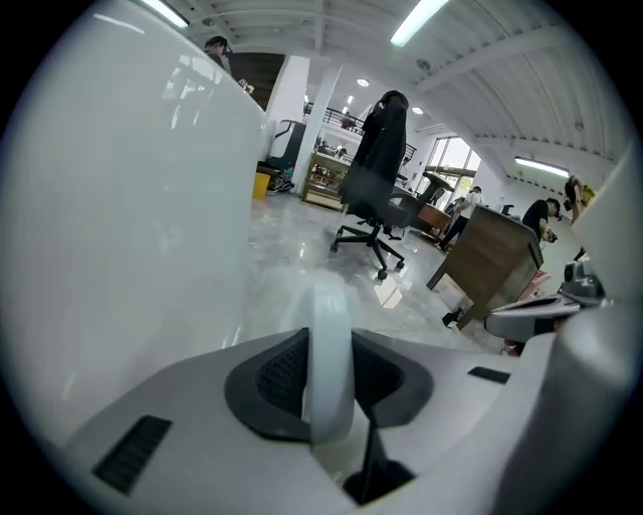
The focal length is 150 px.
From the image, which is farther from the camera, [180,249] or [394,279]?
[394,279]

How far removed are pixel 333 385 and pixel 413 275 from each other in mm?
1346

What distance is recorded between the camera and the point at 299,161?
7.583 feet

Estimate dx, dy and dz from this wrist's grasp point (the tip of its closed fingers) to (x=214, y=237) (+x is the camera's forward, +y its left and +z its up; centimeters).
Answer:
(9.2, 17.0, 8.2)

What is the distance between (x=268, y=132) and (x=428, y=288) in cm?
348.1

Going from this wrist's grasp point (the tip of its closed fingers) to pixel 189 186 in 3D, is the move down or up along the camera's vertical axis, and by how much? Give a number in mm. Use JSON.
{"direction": "up", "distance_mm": 126}

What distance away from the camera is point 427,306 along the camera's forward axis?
84.8 cm

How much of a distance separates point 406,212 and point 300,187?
2.093 meters

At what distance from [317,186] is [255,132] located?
7.175 feet

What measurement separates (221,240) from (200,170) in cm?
12.6

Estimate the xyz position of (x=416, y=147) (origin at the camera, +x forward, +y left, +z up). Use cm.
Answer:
(567.7, -454.8, 525.7)

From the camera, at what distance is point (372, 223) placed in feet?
3.550

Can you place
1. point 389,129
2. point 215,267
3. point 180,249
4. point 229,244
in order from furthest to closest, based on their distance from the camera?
point 389,129, point 229,244, point 215,267, point 180,249

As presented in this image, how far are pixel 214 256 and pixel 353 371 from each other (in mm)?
246

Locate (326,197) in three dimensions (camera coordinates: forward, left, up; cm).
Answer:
(216.3, -6.2, 87.3)

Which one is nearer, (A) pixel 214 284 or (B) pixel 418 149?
(A) pixel 214 284

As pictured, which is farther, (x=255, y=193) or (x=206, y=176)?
(x=255, y=193)

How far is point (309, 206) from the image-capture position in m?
2.001

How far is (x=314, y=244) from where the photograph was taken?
3.530ft

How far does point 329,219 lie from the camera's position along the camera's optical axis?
1.717 metres

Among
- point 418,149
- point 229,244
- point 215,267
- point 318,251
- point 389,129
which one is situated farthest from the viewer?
point 418,149

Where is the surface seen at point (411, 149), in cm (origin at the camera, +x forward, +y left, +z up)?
(579.9, -431.4, 516.9)

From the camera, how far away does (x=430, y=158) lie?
531.5 cm

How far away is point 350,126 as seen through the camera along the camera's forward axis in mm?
5933

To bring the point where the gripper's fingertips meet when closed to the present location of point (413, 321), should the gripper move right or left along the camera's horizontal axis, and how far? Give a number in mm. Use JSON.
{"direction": "right", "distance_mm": 472}

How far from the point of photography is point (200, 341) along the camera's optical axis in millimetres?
201

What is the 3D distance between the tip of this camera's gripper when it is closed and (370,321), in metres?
0.596
